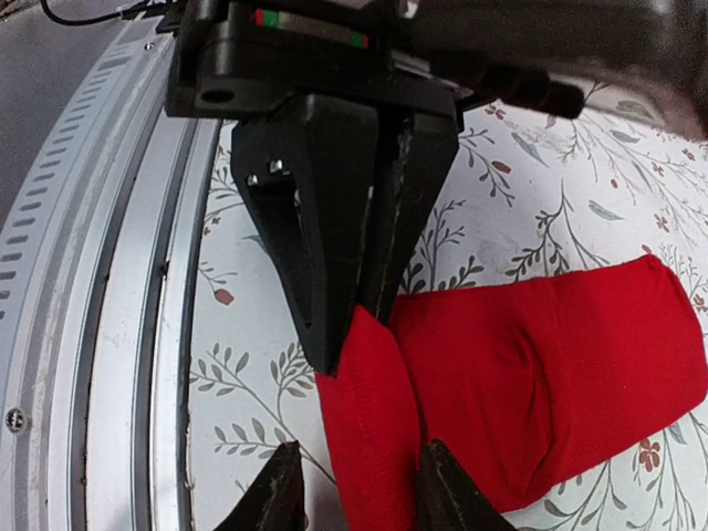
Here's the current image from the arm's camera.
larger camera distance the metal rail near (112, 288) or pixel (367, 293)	metal rail near (112, 288)
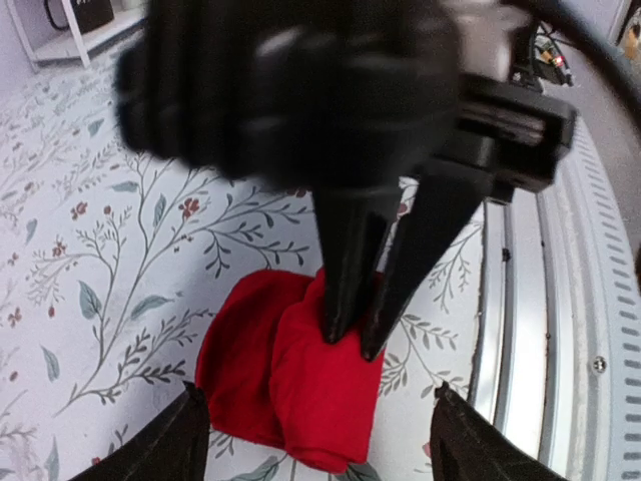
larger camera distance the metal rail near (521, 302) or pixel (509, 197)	metal rail near (521, 302)
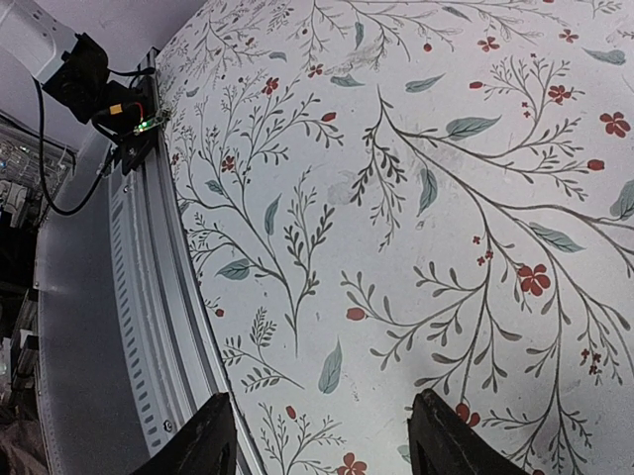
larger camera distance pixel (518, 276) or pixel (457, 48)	pixel (457, 48)
